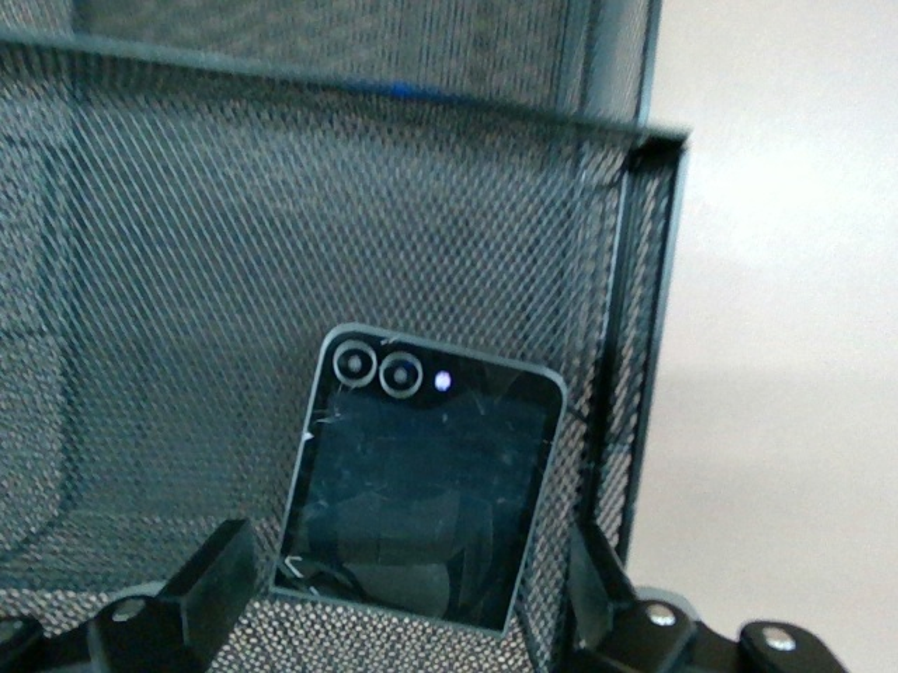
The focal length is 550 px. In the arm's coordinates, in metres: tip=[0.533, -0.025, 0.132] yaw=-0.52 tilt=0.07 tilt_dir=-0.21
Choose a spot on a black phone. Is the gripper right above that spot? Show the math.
Black phone: pixel (418, 492)
Where the gripper would land: (416, 536)
Error right in the image: about 0.001 m
Error up in the image: about 0.016 m
Image right, in the arm's axes = (cos(yaw), sin(yaw)) = (cos(-0.52), sin(-0.52)) = (0.868, -0.497)
Image up, in the arm's axes = (-sin(yaw), cos(yaw)) = (0.497, 0.868)
Move = error right * image right + error up * image up = 0.001 * (0.868, -0.497) + 0.016 * (0.497, 0.868) = (0.009, 0.013) m
Target = tip + move = (0.533, -0.025) + (0.009, 0.013) = (0.542, -0.012) m
Length of the move = sqrt(0.009^2 + 0.013^2) = 0.016 m
Lined up (within 0.02 m)? 0.016 < 0.02, so yes
